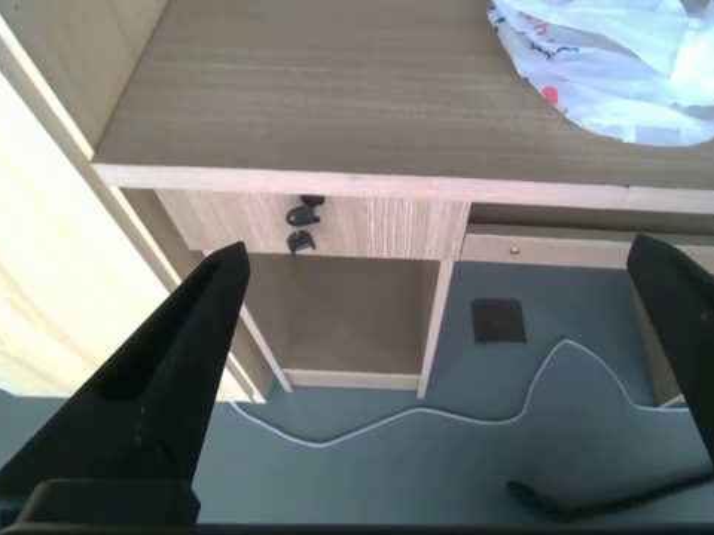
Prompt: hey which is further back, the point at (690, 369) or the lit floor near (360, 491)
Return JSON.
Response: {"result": "lit floor near (360, 491)"}

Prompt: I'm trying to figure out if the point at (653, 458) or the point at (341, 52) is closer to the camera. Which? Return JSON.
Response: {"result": "point at (341, 52)"}

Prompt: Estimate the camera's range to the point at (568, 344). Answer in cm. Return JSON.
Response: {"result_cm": 105.6}

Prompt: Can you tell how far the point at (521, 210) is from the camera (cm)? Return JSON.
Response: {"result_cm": 48.0}

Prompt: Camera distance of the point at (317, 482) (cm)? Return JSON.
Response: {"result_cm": 94.0}

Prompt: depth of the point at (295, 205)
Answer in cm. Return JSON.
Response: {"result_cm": 45.9}

